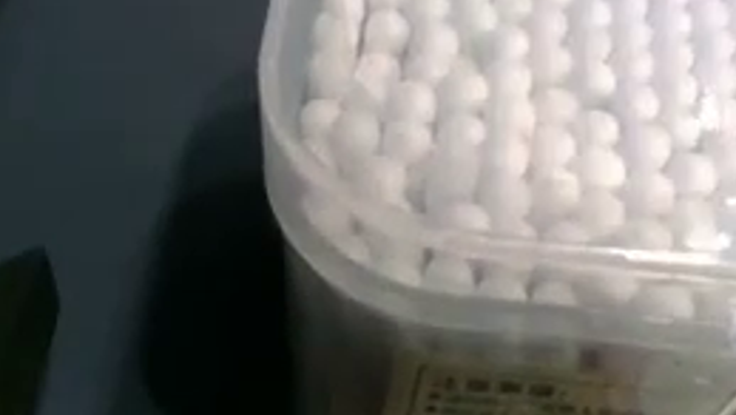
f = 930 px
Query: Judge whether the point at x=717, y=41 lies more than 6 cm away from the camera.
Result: yes
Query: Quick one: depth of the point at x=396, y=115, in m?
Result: 0.089 m
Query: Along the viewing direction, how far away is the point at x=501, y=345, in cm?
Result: 8.6 cm
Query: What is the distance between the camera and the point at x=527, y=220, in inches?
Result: 3.3 in
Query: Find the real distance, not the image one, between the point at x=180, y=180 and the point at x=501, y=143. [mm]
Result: 104 mm
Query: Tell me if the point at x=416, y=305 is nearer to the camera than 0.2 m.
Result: yes
